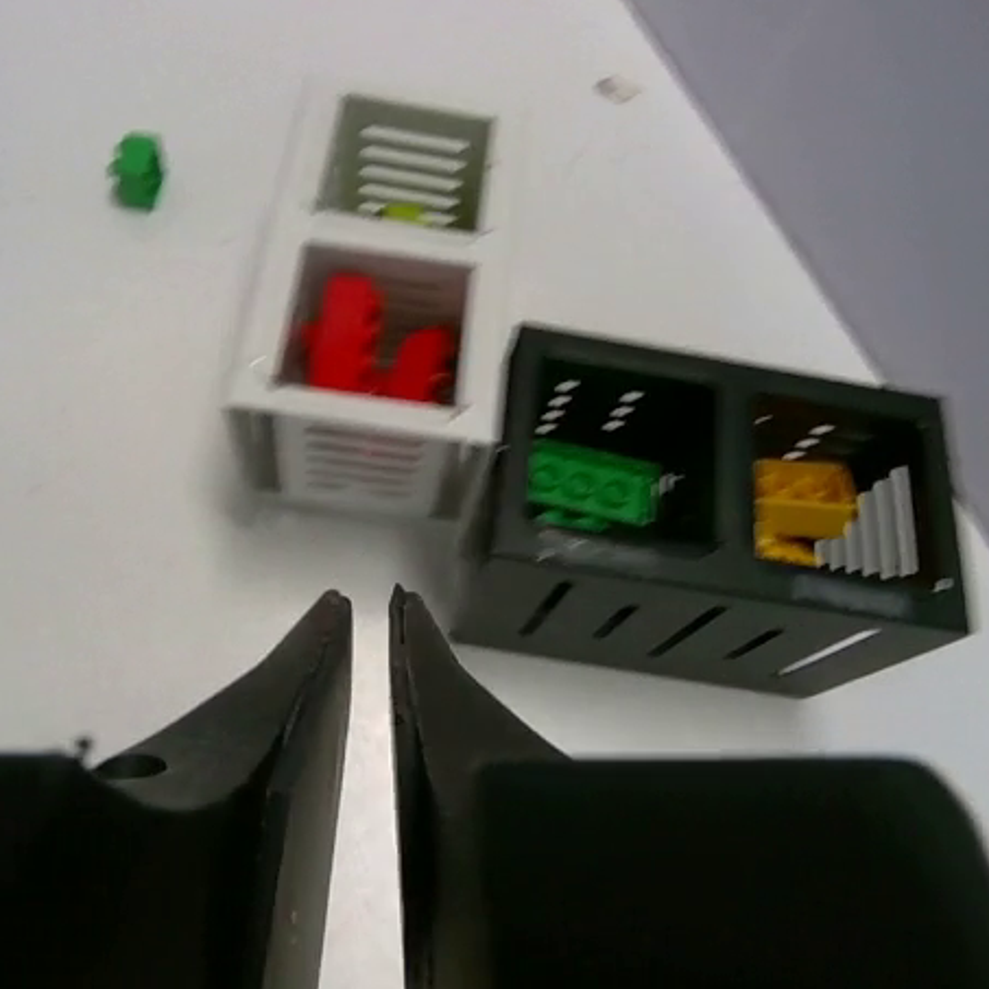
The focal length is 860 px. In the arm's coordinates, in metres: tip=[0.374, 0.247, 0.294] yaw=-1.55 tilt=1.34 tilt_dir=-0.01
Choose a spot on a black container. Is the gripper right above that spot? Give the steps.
Black container: at (647, 579)
Where the gripper would land: (322, 811)
Gap right in the image ≈ 0.114 m
Gap up in the image ≈ 0.070 m
Image right, in the arm's axes = (cos(yaw), sin(yaw)) = (cos(-1.55), sin(-1.55)) = (0.021, -1.000)
Image up, in the arm's axes = (-sin(yaw), cos(yaw)) = (1.000, 0.021)
Move = gap right * image right + gap up * image up = 0.114 * (0.021, -1.000) + 0.070 * (1.000, 0.021) = (0.072, -0.113) m
Target = tip + move = (0.374, 0.247) + (0.072, -0.113) = (0.446, 0.134) m
Distance to move = sqrt(0.072^2 + (-0.113)^2) = 0.134 m
Lined up (within 0.02 m)? 0.134 >= 0.02, so no
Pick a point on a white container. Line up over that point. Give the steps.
White container: at (370, 149)
Where the gripper would land: (322, 811)
Gap right in the image ≈ 0.006 m
Gap up in the image ≈ 0.306 m
Image right, in the arm's axes = (cos(yaw), sin(yaw)) = (cos(-1.55), sin(-1.55)) = (0.021, -1.000)
Image up, in the arm's axes = (-sin(yaw), cos(yaw)) = (1.000, 0.021)
Move = gap right * image right + gap up * image up = 0.006 * (0.021, -1.000) + 0.306 * (1.000, 0.021) = (0.306, 0.000) m
Target = tip + move = (0.374, 0.247) + (0.306, 0.000) = (0.680, 0.247) m
Distance to move = sqrt(0.306^2 + 0.000^2) = 0.306 m
Already lined up (within 0.02 m)? 0.306 >= 0.02, so no
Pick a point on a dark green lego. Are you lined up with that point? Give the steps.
Dark green lego: at (136, 167)
Where the gripper would land: (322, 811)
Gap right in the image ≈ -0.128 m
Gap up in the image ≈ 0.354 m
Image right, in the arm's axes = (cos(yaw), sin(yaw)) = (cos(-1.55), sin(-1.55)) = (0.021, -1.000)
Image up, in the arm's axes = (-sin(yaw), cos(yaw)) = (1.000, 0.021)
Move = gap right * image right + gap up * image up = -0.128 * (0.021, -1.000) + 0.354 * (1.000, 0.021) = (0.351, 0.135) m
Target = tip + move = (0.374, 0.247) + (0.351, 0.135) = (0.725, 0.382) m
Distance to move = sqrt(0.351^2 + 0.135^2) = 0.376 m
Lined up (within 0.02 m)? 0.376 >= 0.02, so no
